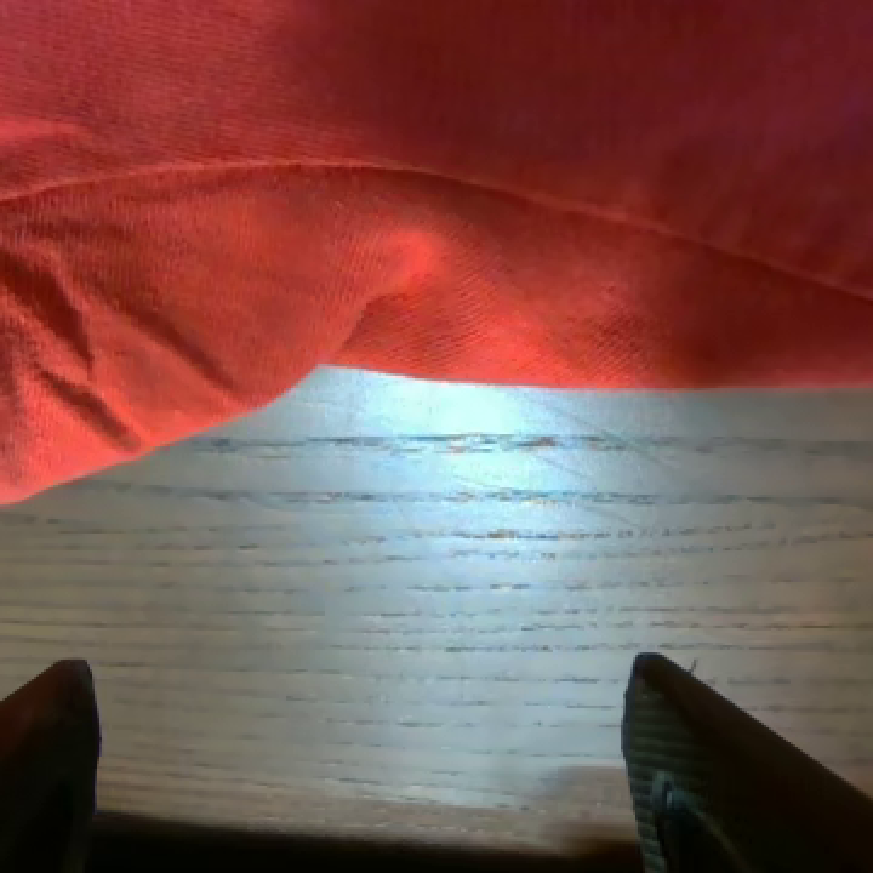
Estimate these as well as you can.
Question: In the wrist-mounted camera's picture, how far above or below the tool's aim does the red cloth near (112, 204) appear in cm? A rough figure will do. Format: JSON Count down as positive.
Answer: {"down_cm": -6}

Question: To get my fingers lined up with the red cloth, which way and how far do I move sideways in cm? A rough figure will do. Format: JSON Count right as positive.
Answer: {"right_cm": -3}

